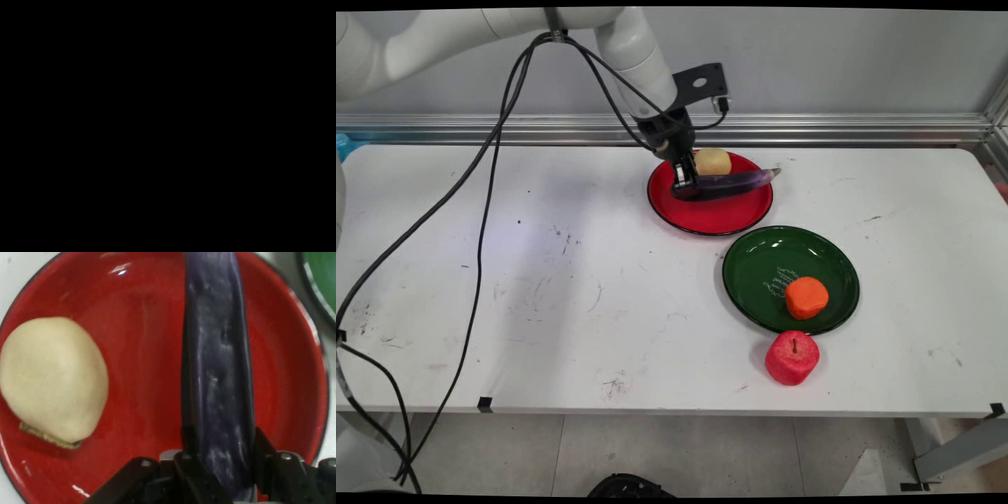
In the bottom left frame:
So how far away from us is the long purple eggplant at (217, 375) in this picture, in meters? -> 0.166 m.
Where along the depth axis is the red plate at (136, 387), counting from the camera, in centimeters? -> 27.1 cm.
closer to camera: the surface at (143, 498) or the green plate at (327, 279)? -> The surface at (143, 498).
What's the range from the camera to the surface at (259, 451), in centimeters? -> 15.4 cm.
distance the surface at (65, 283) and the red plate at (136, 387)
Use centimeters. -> 9.3 cm.
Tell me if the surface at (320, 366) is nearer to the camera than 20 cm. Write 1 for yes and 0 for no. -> 0
